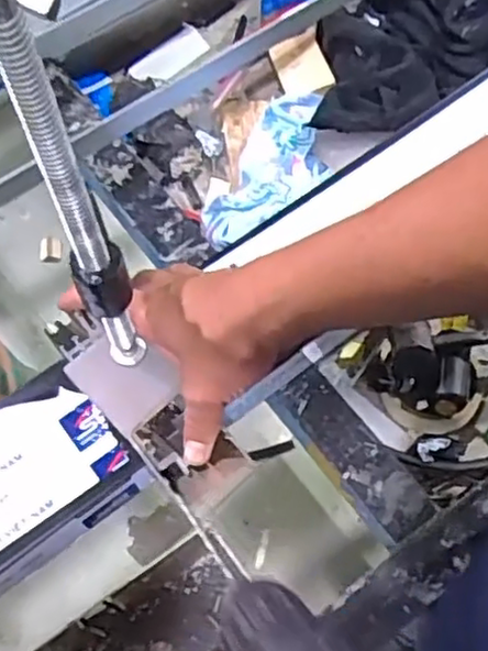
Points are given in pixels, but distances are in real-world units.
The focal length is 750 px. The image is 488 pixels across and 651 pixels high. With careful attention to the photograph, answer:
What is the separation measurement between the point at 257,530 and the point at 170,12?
33.93 inches

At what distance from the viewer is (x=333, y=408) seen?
57.7 cm

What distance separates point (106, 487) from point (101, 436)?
0.035 metres

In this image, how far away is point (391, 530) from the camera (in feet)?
1.751

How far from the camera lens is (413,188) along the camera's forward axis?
35.8 cm

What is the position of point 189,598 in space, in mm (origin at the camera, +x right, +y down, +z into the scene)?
(-45, 227, 616)

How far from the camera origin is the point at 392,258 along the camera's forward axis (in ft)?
1.158

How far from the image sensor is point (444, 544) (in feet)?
1.734

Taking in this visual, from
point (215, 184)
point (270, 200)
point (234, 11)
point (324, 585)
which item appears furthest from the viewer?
point (324, 585)

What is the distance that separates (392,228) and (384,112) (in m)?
0.445

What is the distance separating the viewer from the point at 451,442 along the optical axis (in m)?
0.641

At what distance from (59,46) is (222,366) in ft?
1.627

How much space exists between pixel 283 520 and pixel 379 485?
32.83 inches

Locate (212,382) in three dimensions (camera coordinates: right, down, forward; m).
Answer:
(-0.017, 0.032, 0.423)

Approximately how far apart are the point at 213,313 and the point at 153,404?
0.279ft

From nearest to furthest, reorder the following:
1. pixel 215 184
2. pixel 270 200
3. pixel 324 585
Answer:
pixel 270 200
pixel 215 184
pixel 324 585

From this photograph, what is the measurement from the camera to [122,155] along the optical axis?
26.78 inches

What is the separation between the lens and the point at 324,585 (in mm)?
1313

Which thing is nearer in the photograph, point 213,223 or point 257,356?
point 257,356

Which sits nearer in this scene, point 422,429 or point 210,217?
point 422,429

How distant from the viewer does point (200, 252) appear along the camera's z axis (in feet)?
2.090

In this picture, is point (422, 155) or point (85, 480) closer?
point (85, 480)

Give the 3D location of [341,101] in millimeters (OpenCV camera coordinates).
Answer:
(97, -220, 759)
